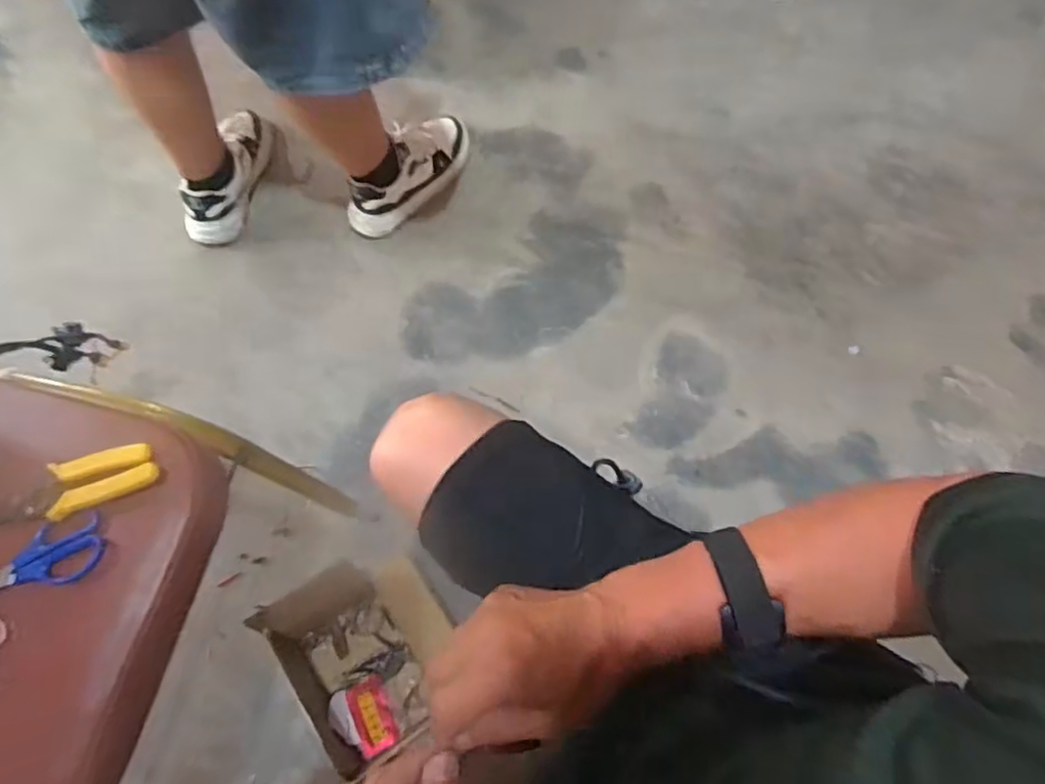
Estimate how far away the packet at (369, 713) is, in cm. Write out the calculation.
Edge pixels: (360, 681), (385, 754)
Physical span: about 10.3 cm
Span in the image = sqrt((385 - 360)^2 + (754 - 681)^2) = 77 px
Focal length: about 670 px
Depth = focal length * physical span / span in the image = 670 * 10.3 / 77 = 89.6 cm
